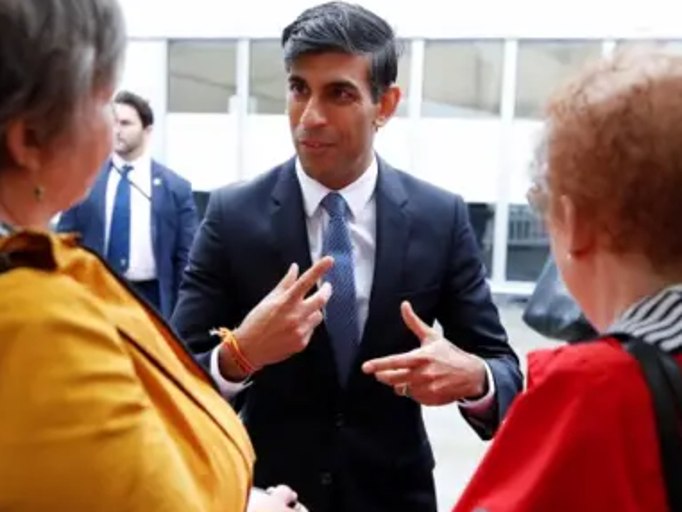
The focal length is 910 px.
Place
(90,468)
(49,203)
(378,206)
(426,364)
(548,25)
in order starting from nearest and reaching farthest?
(90,468) → (49,203) → (426,364) → (378,206) → (548,25)

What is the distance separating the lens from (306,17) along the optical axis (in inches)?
81.2

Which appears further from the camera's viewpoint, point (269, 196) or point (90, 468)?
point (269, 196)

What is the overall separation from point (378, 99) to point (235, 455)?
3.87 ft

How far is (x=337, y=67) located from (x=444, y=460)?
3.13m

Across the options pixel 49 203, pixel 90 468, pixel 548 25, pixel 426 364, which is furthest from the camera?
pixel 548 25

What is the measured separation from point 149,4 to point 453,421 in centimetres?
617

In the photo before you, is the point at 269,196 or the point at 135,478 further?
the point at 269,196

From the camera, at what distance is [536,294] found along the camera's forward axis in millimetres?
2082

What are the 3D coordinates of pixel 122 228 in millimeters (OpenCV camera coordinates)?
(-1126, -142, 4725)

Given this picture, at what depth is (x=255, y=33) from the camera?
9389 millimetres

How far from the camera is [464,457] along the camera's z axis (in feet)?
15.7

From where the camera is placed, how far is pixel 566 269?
1.13 metres

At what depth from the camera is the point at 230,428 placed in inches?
43.8

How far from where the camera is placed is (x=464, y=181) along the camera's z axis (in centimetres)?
931

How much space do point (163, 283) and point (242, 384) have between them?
9.68ft

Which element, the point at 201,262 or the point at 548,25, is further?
the point at 548,25

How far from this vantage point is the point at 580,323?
199 centimetres

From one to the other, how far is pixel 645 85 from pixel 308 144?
43.6 inches

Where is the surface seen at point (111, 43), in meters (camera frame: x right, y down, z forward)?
(-0.26, -0.24, 1.03)

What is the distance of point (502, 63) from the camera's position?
9.11m

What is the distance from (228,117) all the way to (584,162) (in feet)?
29.6

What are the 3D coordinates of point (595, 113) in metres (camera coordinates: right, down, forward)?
(0.28, -0.15, 1.00)
